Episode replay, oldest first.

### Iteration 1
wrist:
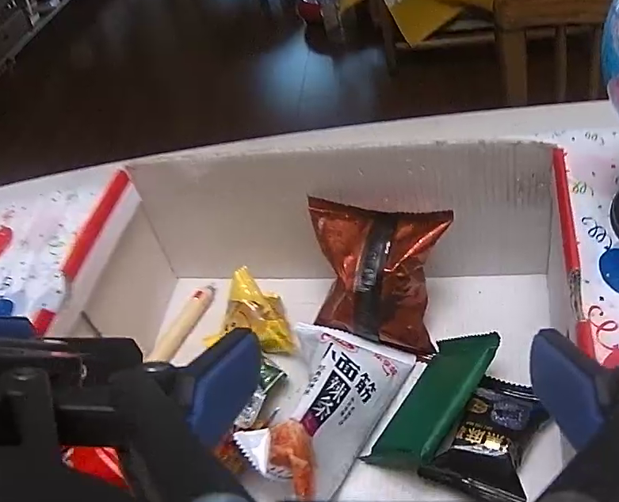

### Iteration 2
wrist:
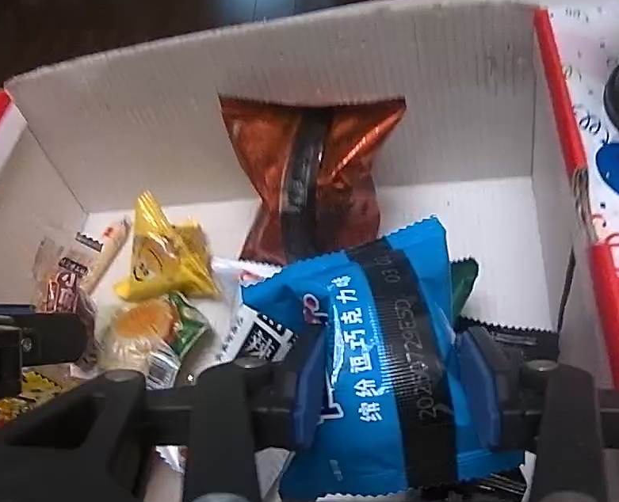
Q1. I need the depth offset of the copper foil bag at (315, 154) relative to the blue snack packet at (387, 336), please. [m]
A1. approximately 0.114 m

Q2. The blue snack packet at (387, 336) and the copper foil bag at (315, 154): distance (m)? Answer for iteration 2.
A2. approximately 0.132 m

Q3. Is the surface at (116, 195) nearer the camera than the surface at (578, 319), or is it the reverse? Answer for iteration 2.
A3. the surface at (578, 319)

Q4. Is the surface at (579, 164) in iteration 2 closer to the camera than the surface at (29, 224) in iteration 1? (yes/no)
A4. yes

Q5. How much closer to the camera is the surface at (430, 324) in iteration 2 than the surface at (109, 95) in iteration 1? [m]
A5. 2.355 m

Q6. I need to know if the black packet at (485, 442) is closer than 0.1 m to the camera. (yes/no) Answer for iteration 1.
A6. no

